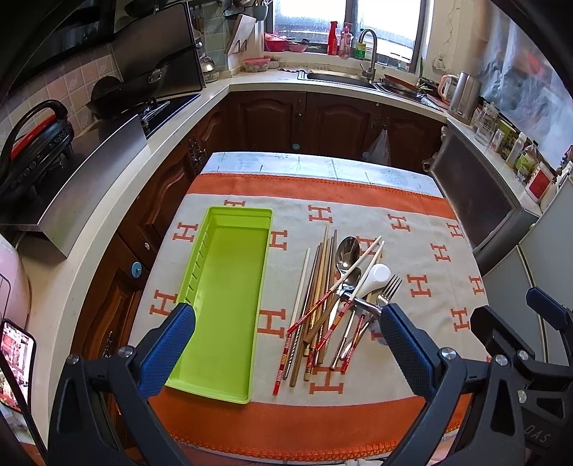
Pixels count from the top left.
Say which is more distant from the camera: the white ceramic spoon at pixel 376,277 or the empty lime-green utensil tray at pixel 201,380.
white ceramic spoon
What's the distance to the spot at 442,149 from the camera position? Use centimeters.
83.7
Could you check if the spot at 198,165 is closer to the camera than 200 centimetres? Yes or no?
Yes.
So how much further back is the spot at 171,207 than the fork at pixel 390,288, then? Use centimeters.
22.8
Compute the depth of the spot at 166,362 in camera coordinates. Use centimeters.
7.5
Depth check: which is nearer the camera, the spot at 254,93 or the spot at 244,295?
spot at 244,295
